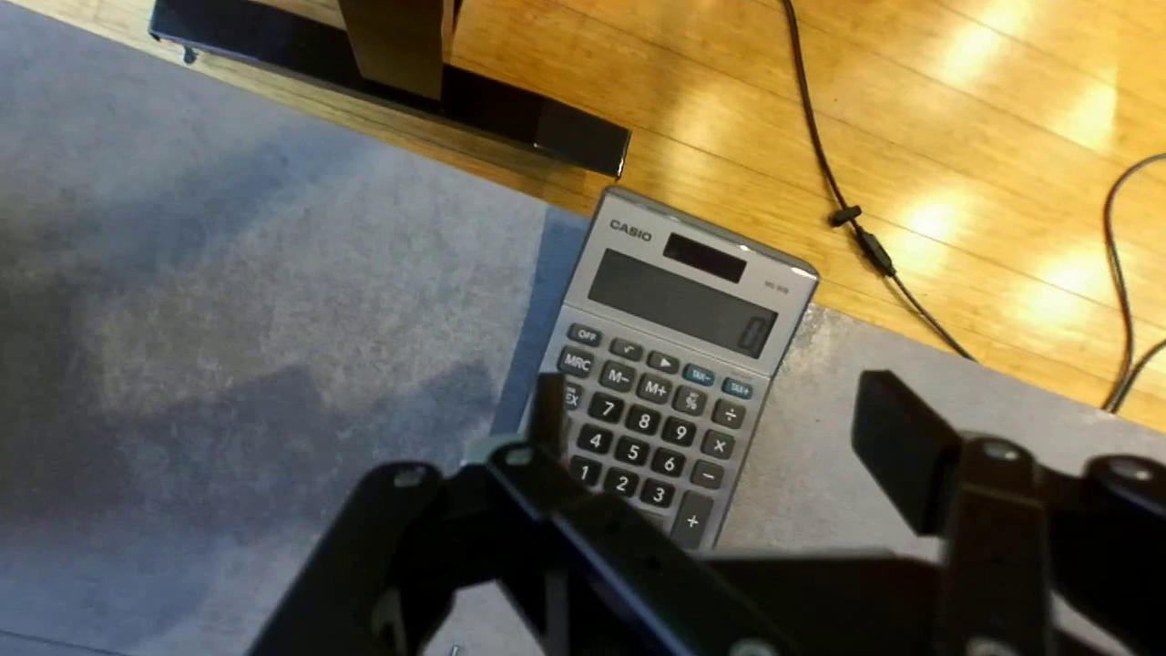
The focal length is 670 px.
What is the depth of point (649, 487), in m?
0.286
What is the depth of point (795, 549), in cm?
31.9
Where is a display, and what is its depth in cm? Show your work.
Position in the image: (638, 288)
Edges: (596, 272), (767, 337)
Apparent span = √((767 − 596)² + (337 − 272)²) = 183 px
Real span ≈ 8.2 cm
Depth = focal length × real span / apparent span = 670 × 8.2 / 183 = 30.0 cm
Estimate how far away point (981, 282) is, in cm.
129.1
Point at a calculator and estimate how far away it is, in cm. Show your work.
Position in the image: (686, 299)
Edges: (554, 328), (761, 410)
Apparent span = √((761 − 554)² + (410 − 328)²) = 223 px
Real span ≈ 9.9 cm
Depth = focal length × real span / apparent span = 670 × 9.9 / 223 = 29.7 cm
